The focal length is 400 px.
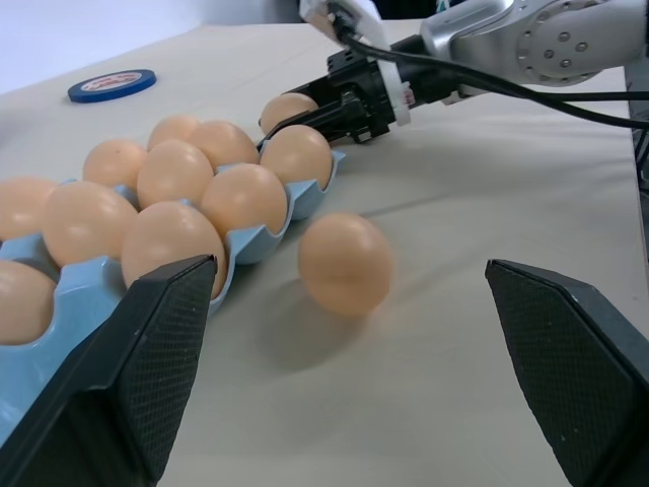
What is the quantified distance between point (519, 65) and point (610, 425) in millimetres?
261

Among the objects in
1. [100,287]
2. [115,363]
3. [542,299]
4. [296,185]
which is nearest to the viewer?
[115,363]

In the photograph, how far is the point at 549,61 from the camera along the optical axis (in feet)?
0.83

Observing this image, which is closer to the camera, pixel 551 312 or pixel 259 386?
pixel 551 312

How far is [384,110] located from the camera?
282mm

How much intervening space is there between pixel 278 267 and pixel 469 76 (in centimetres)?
17.1

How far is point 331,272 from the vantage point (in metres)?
0.17

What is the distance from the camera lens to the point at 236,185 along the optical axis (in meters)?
0.20

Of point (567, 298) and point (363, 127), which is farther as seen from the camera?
point (363, 127)

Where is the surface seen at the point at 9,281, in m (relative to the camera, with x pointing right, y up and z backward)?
(-0.118, -0.014, -0.148)

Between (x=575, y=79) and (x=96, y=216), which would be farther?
(x=575, y=79)

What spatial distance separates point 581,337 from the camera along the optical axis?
0.07m

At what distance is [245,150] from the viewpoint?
242 mm

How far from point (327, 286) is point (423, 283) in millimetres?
54

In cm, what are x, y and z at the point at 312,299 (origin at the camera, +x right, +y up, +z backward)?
(-0.6, -2.7, -19.6)

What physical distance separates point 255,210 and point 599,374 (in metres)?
0.15

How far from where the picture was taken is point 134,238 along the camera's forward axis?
6.47 inches

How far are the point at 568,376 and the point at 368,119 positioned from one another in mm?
243

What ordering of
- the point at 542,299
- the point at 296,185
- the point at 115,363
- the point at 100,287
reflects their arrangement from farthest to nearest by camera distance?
1. the point at 296,185
2. the point at 100,287
3. the point at 542,299
4. the point at 115,363

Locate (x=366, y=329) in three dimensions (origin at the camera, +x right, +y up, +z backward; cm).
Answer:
(1.9, -3.7, -17.7)

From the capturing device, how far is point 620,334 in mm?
64

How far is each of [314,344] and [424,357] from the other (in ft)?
0.15

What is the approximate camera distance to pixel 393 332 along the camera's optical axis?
0.17 metres
